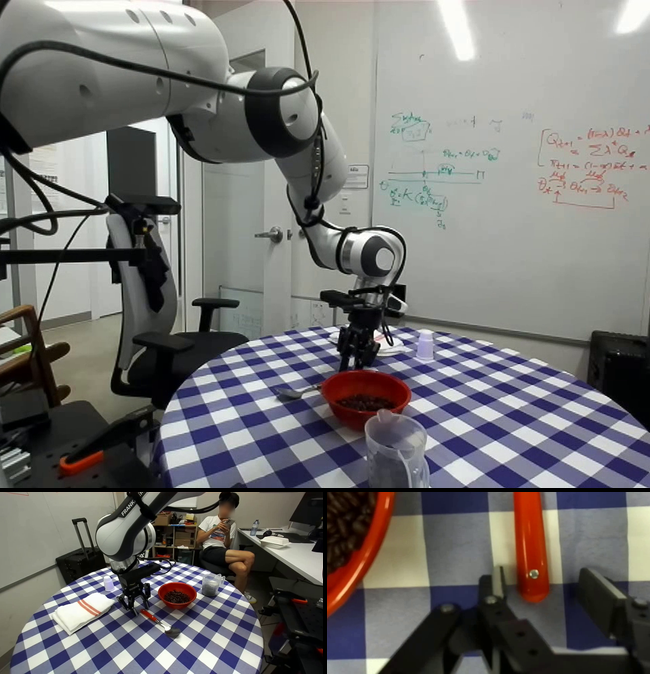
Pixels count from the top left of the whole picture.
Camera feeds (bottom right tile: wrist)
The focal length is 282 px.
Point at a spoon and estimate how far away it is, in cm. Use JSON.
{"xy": [528, 519], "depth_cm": 15.6}
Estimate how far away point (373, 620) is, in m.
0.17
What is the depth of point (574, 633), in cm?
16.8
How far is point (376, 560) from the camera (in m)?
0.17
